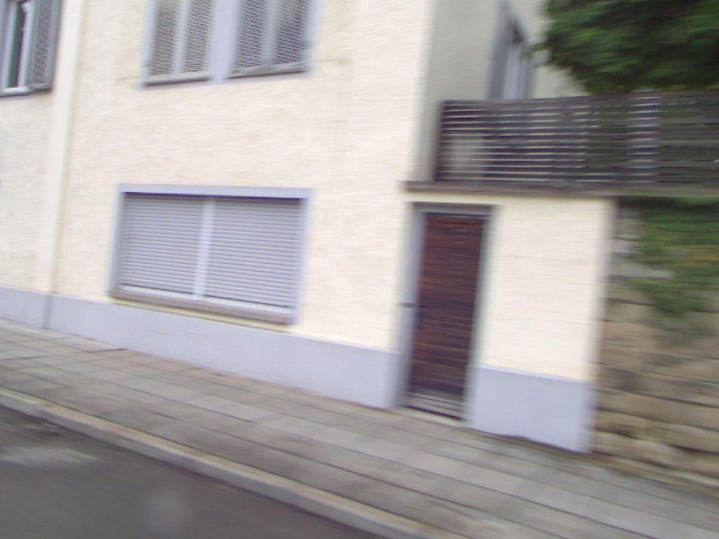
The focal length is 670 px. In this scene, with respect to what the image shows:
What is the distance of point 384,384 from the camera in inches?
298

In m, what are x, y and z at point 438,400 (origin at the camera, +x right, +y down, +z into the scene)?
(0.87, 1.43, 7.62)

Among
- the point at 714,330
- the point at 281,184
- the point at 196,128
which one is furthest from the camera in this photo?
the point at 196,128

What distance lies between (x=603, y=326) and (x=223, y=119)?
214 inches

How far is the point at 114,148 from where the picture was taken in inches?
393

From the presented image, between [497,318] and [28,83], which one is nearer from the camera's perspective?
[497,318]

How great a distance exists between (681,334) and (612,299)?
67 cm

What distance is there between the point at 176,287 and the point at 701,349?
6.46 metres

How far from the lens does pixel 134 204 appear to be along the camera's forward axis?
990cm

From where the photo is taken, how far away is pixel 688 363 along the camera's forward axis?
6.34m

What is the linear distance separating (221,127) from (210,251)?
5.40ft

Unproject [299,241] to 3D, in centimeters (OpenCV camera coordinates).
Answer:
(-78, -34, 846)

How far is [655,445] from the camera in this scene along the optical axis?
644cm

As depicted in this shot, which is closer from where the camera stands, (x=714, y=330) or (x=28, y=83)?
(x=714, y=330)

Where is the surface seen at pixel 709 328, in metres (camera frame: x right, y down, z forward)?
(3.14, 0.51, 6.30)

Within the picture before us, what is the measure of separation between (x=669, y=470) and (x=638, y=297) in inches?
60.8

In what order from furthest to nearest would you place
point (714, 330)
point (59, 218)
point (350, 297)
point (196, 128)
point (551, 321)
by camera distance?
point (59, 218) > point (196, 128) > point (350, 297) > point (551, 321) > point (714, 330)

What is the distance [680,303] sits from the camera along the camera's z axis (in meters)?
6.41

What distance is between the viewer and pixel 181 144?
9330mm

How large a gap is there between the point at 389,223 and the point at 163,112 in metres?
4.00

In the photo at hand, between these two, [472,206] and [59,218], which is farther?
[59,218]

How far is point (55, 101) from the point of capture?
1062 cm

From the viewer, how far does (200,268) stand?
9155mm
